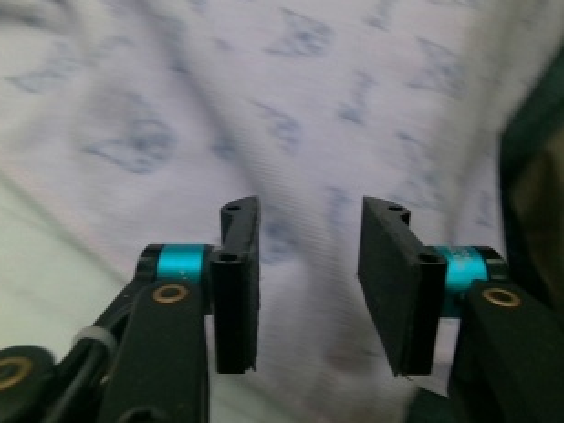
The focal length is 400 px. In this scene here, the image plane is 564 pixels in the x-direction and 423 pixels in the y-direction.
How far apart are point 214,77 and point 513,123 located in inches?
9.12

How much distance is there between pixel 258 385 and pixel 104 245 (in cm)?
6.7

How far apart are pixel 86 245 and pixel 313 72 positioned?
110 mm

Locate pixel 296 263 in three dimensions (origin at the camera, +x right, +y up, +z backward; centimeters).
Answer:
(0.4, -1.5, -11.6)

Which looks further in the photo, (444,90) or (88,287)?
(444,90)

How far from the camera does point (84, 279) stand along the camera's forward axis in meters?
0.125

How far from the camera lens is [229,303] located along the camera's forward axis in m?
0.075

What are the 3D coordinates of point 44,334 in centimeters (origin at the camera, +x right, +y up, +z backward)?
(-7.2, -3.7, -11.8)

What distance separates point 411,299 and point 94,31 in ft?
0.581

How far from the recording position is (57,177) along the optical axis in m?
0.142

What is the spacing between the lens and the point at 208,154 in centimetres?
14.4

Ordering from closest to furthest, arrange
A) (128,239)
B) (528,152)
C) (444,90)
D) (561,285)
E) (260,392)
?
(260,392)
(128,239)
(444,90)
(561,285)
(528,152)

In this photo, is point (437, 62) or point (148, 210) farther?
point (437, 62)

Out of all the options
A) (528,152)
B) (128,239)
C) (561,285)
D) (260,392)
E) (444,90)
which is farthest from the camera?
(528,152)

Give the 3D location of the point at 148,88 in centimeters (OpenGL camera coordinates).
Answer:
(-5.5, 5.0, -16.0)

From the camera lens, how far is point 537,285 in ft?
0.724

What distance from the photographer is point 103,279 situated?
0.412 feet

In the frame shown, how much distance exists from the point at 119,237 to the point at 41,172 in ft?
0.141

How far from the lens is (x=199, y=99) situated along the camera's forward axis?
157 mm

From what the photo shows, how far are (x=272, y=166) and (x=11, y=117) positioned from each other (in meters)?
0.108

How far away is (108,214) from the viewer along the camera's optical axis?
136mm

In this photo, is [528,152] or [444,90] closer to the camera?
[444,90]

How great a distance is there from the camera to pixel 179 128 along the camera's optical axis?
152 millimetres
